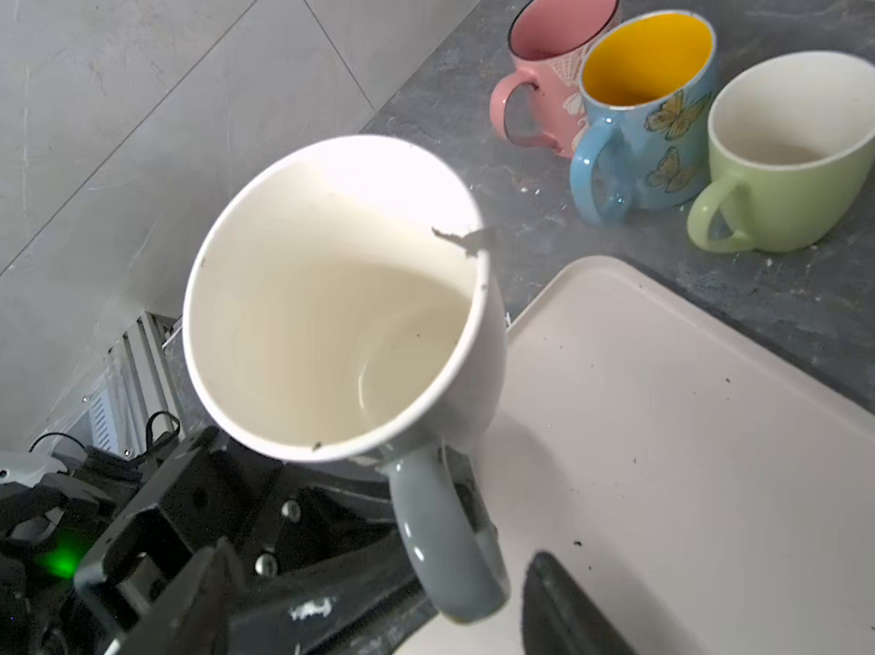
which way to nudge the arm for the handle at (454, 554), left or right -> Right, judging by the image.
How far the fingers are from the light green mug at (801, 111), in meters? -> Something like 0.388 m.
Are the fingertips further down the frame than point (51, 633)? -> No.
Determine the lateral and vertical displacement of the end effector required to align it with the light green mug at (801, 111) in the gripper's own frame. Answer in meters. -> Shift 0.277 m right and 0.034 m up.
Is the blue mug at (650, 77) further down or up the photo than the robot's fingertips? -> The blue mug at (650, 77) is further up in the photo.
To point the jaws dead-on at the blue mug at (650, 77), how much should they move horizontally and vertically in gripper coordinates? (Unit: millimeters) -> Go 218 mm right and 45 mm up.
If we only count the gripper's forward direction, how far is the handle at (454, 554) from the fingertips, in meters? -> The handle at (454, 554) is 0.006 m ahead.
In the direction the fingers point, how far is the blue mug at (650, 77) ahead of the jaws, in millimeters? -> Close to 353 mm.
